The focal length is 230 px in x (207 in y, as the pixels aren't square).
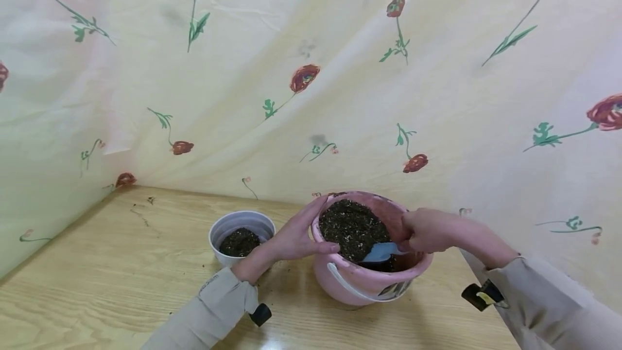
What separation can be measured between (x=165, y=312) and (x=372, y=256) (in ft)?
1.329

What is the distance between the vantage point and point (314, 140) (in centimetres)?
57.7

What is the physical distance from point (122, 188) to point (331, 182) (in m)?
0.632

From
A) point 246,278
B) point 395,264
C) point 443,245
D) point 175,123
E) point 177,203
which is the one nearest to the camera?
point 443,245

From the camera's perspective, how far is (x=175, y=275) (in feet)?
1.599

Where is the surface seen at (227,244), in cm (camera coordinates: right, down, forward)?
(-16.6, 16.8, 50.3)

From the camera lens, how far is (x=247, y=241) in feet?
1.726

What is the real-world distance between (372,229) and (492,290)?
0.248m

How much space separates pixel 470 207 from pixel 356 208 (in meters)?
0.372

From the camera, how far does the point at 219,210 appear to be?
0.668 m

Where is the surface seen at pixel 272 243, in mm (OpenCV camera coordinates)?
(-50, 125, 380)

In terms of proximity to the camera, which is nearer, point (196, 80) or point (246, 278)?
point (246, 278)

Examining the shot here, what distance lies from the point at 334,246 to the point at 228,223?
0.257 m

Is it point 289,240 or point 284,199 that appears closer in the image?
point 289,240

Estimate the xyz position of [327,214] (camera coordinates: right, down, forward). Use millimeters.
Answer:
(50, 89, 470)

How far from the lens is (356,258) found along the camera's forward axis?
1.446 feet

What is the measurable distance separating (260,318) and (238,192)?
1.382ft

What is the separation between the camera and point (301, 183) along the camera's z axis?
0.682m

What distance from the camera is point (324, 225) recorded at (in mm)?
448

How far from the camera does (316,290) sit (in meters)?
0.487

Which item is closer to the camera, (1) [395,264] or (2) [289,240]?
(2) [289,240]

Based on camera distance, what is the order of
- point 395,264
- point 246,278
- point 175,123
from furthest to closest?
point 175,123
point 395,264
point 246,278

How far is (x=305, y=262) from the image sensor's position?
1.774ft
